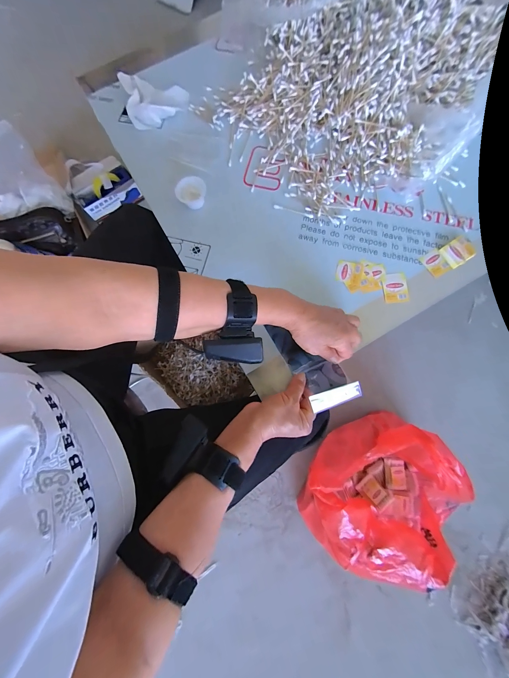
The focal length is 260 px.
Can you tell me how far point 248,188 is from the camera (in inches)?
18.66

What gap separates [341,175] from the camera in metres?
0.467

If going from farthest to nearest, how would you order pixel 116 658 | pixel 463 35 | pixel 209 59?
pixel 209 59
pixel 463 35
pixel 116 658

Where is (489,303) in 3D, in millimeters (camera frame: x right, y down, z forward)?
(808, -122, 877)

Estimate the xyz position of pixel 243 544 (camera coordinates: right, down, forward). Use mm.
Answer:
(-34, 606, 753)

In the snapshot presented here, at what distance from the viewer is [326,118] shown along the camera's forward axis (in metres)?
0.464

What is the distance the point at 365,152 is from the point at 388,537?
2.570 ft

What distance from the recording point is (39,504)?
159 millimetres

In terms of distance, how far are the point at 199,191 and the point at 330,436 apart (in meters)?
0.672

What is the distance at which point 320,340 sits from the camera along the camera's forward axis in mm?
330

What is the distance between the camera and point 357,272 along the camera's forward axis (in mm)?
436

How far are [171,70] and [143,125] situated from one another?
0.569 ft

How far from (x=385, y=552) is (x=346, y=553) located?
0.084 meters

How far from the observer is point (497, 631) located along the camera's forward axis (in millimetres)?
669

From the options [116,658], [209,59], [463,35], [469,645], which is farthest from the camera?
[469,645]

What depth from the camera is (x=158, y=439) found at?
336mm

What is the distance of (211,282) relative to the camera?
0.922 ft

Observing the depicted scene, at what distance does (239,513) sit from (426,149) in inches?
38.69

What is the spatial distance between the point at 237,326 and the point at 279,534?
761mm

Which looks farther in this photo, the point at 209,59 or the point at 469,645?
the point at 469,645

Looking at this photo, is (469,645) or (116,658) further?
(469,645)

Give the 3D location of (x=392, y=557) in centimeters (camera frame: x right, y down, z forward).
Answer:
(29.5, 46.7, 54.4)

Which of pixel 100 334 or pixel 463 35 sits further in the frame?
pixel 463 35
